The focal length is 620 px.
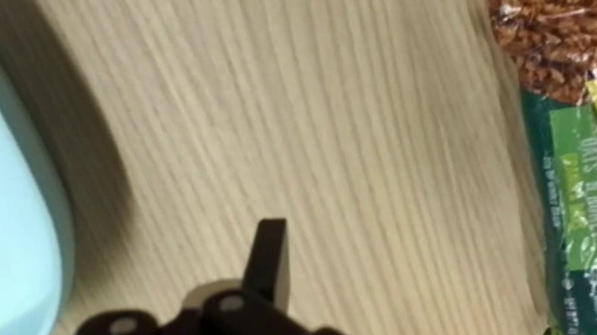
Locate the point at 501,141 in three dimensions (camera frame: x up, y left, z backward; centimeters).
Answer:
(0.9, -7.0, -20.7)

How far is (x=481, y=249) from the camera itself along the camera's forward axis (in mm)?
217

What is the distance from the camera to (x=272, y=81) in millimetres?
219

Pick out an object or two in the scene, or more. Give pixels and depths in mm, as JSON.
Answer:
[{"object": "Nature Valley granola bar", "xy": [592, 156], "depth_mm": 182}]

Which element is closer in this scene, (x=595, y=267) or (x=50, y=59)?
(x=595, y=267)

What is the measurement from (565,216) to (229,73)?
0.12m

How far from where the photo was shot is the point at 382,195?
22.0 cm

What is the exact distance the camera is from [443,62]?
0.20 metres

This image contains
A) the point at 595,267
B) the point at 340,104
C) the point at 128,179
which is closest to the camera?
the point at 595,267

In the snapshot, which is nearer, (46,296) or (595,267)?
(595,267)

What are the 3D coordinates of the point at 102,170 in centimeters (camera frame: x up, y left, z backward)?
(-0.1, 7.5, -24.2)

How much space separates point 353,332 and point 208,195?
3.02 inches

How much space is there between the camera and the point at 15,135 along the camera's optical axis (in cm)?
21.4

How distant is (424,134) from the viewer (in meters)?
0.21

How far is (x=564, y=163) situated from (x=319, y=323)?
0.11m

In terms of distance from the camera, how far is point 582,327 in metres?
0.20

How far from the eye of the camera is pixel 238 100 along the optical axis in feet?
0.73

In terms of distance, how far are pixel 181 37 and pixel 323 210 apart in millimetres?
80
